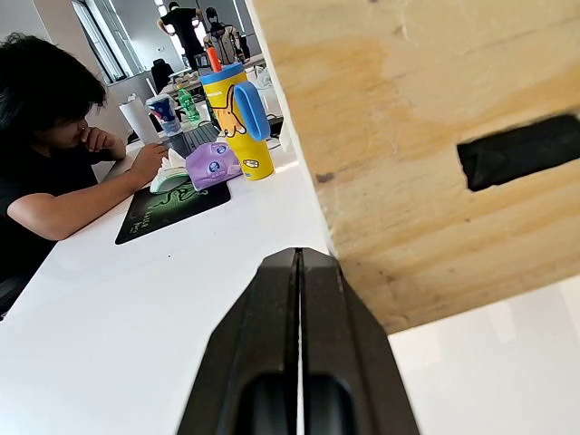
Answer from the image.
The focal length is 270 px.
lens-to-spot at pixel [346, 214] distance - 86 millimeters
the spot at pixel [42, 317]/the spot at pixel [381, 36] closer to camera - the spot at pixel [381, 36]
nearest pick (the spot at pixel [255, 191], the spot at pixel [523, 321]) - the spot at pixel [523, 321]
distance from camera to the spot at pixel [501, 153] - 83 millimeters
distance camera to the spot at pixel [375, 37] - 76 millimeters
